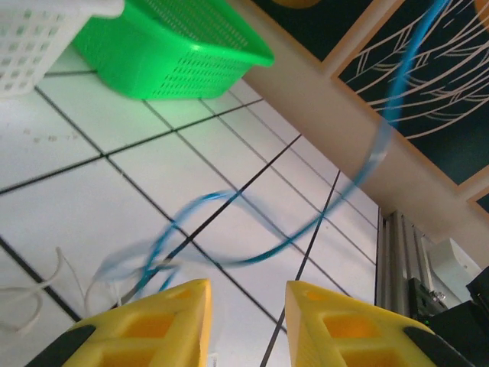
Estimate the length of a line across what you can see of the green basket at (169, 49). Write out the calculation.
Real span ≈ 24.6 cm
Edges: (78, 49), (269, 49)
Span in pixels = 269 − 78 = 191 px
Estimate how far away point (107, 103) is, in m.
0.30
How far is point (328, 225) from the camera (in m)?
0.40
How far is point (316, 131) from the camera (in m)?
0.63
